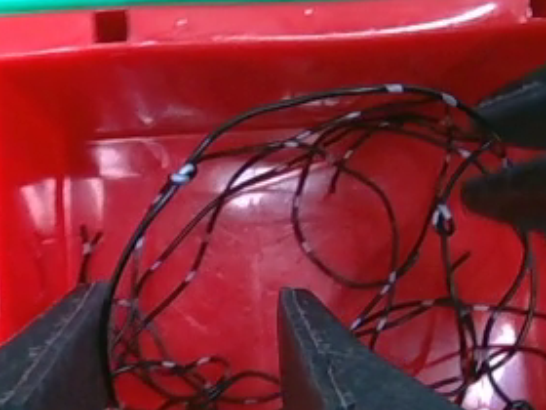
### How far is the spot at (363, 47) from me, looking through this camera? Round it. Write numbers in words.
Sixteen centimetres

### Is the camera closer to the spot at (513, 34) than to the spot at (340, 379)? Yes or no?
No

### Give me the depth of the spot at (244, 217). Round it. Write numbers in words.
Twenty-two centimetres

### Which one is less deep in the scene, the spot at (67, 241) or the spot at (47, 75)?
The spot at (47, 75)

